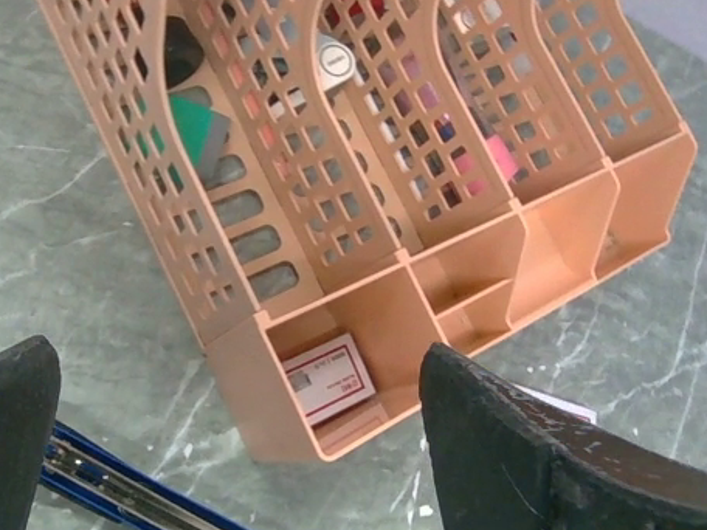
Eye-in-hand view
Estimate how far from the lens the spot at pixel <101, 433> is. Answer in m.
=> 0.320 m
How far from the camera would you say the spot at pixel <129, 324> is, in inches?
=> 13.4 in
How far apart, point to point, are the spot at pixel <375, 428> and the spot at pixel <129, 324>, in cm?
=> 14.1 cm
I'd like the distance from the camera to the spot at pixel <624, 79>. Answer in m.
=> 0.469 m
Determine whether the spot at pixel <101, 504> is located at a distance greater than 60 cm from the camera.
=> no
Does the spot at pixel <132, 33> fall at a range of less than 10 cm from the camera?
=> no
